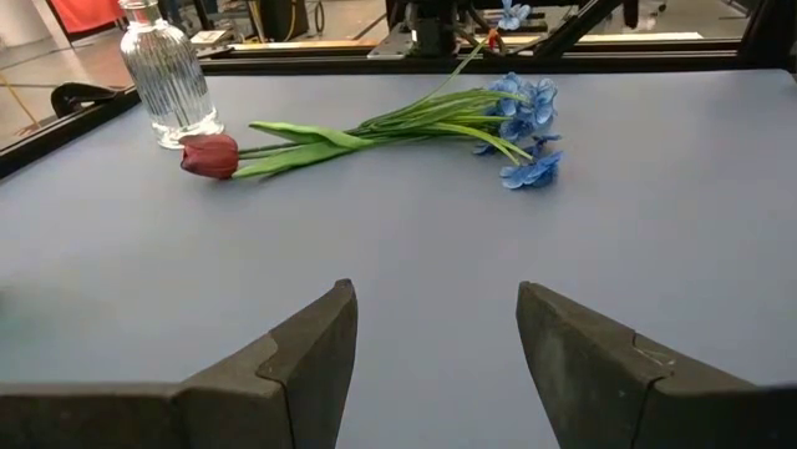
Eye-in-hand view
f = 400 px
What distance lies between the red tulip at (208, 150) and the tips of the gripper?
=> 28 centimetres
